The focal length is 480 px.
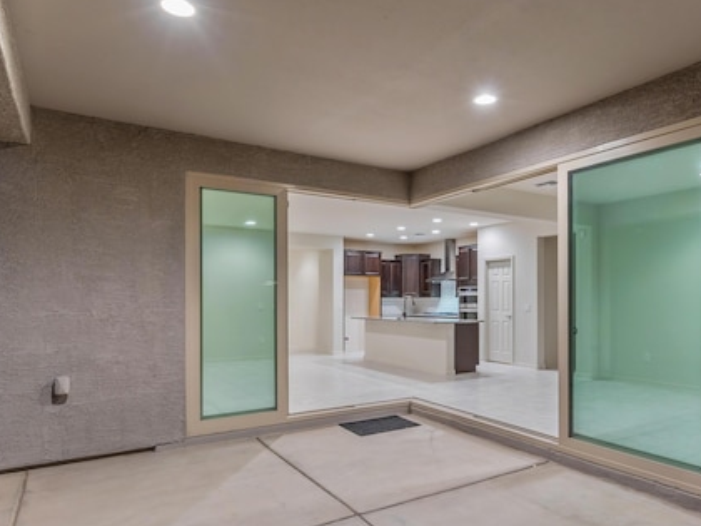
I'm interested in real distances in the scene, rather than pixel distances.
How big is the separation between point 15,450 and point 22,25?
2827 mm

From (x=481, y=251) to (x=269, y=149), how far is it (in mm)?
5673

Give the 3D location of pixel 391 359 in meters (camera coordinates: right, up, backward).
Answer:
(0.77, -1.77, -8.58)

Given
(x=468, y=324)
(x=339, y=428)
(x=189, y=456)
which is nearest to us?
(x=189, y=456)

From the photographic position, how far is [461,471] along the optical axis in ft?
10.8

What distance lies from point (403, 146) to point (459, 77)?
1.48 metres

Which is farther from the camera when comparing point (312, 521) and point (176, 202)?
point (176, 202)

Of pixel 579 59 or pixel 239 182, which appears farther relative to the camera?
pixel 239 182

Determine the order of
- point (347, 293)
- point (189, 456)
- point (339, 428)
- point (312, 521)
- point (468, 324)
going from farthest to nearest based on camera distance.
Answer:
point (347, 293) → point (468, 324) → point (339, 428) → point (189, 456) → point (312, 521)

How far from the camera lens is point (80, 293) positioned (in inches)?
154

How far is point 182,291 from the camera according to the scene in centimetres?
424

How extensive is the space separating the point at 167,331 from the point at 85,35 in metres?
2.26

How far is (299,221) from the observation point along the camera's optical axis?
884 cm

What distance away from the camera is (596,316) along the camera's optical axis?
132 inches

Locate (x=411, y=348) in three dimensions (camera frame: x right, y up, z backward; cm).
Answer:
(107, -147, -807)

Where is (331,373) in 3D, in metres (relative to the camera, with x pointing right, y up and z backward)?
(-0.28, -1.81, -7.81)

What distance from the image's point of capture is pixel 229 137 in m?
4.45

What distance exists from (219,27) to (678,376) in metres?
3.36

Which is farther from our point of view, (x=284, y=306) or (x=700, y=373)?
(x=284, y=306)

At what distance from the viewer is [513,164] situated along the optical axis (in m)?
4.04

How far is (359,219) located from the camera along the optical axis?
8392 mm

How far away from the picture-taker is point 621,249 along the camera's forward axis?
3243 millimetres

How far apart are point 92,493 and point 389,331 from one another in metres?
5.97
